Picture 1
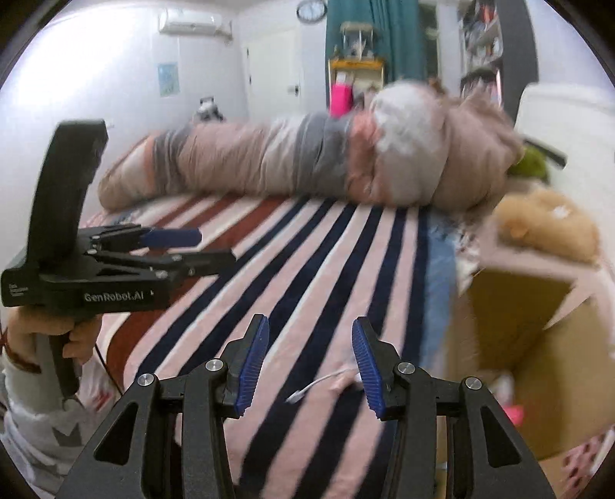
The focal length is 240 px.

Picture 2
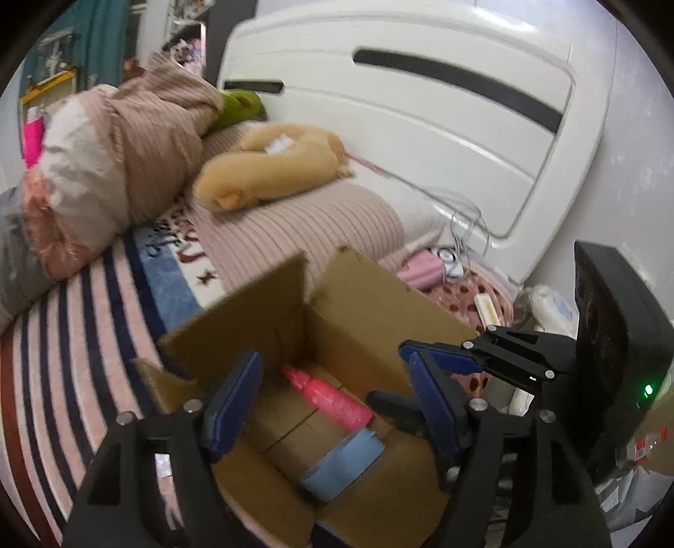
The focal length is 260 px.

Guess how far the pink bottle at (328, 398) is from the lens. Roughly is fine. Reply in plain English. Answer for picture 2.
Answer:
That's 266 millimetres.
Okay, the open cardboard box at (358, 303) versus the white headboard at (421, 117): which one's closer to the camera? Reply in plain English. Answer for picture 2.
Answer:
Closer: the open cardboard box
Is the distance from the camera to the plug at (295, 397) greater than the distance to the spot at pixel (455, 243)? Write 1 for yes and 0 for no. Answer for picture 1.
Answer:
0
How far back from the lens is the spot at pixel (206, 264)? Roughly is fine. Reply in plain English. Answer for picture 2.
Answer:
421 millimetres, roughly.
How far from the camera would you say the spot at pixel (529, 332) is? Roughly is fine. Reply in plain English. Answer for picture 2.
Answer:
About 156 millimetres.
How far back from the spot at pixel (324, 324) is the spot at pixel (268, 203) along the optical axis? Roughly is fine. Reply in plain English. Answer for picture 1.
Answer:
The gap is 337 millimetres.
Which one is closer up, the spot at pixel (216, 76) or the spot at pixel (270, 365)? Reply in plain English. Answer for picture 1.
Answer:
Pretty sure it's the spot at pixel (270, 365).
